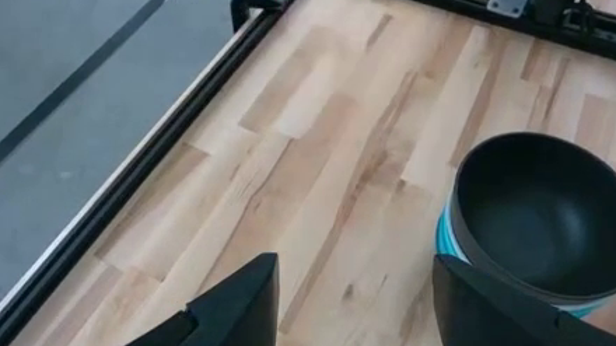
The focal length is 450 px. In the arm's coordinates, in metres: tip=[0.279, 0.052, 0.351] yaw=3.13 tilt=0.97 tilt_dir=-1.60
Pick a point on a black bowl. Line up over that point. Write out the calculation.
Black bowl: pixel (549, 222)
Where the gripper would land: below the picture
Gap right in the picture ≈ 0.207 m
Gap up in the picture ≈ 0.168 m
Picture right, in the arm's axes = (cos(yaw), sin(yaw)) = (cos(3.13), sin(3.13)) = (-1.000, 0.012)
Picture up, in the arm's axes = (-sin(yaw), cos(yaw)) = (-0.012, -1.000)
Move = gap right · picture right + gap up · picture up = 0.207 · (-1.000, 0.012) + 0.168 · (-0.012, -1.000) = (-0.209, -0.166) m
Target = tip + move = (0.279, 0.052) + (-0.209, -0.166) = (0.070, -0.114) m
Length of the move = √((-0.209)² + (-0.166)²) = 0.267 m
Lined up before the move (within 0.02 m)? 0.267 ≥ 0.02, so no
